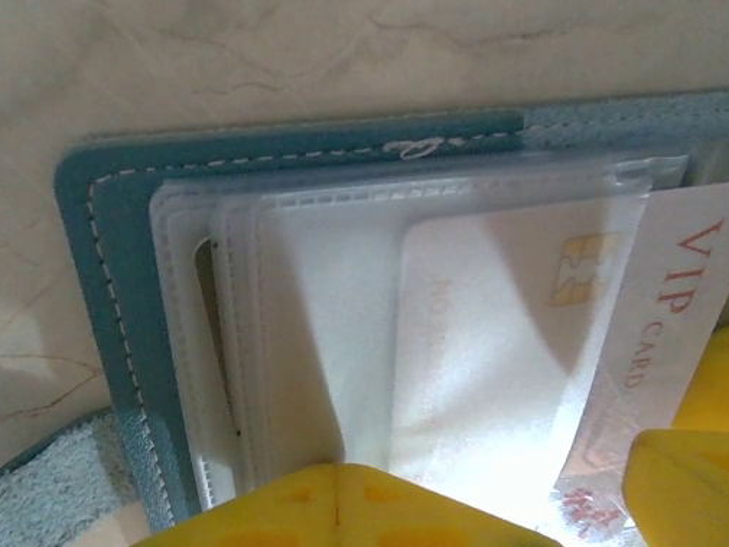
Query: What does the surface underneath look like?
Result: It is a pale beige surface with marble-like veining.
Query: What's the distance to the surface at x=106, y=295 from the camera position?
Result: The camera is 71 mm from the surface at x=106, y=295.
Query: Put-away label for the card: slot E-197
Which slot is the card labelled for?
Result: Slot E-197
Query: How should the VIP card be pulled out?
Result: Gently, by its exposed edge
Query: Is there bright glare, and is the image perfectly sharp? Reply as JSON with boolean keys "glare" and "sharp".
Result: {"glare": true, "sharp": false}
Query: please estimate depth for the card holder at pixel x=110, y=264
Result: 69 mm or so.
